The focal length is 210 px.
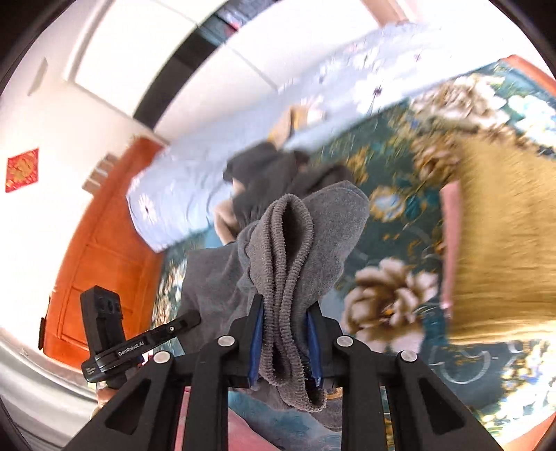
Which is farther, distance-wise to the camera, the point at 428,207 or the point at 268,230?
the point at 428,207

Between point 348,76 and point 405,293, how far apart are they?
76.5cm

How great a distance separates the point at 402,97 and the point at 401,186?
1.008 feet

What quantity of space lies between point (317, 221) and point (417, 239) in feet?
0.88

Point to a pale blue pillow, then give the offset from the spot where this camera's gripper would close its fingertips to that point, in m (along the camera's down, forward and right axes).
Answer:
(174, 194), offset (-0.267, 0.761, -0.503)

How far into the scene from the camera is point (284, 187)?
0.50 metres

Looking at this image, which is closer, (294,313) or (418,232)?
(294,313)

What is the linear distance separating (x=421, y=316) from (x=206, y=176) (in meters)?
0.85

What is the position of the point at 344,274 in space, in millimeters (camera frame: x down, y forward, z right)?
(56, 373, 114)

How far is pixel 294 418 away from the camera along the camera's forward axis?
29.3 cm

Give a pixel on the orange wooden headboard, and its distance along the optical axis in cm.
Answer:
(104, 260), 87.2 cm

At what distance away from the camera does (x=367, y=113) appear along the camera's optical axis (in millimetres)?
473

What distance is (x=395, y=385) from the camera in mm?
60

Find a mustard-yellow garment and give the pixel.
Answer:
[504, 249]

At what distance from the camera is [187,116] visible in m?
1.51

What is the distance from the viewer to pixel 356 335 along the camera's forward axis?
305 millimetres

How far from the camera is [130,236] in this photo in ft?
3.42

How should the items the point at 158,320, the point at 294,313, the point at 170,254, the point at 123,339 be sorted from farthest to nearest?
the point at 170,254, the point at 158,320, the point at 123,339, the point at 294,313

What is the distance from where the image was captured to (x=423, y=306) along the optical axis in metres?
0.25

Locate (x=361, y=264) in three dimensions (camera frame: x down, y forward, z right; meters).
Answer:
(0.038, 0.357, 0.141)
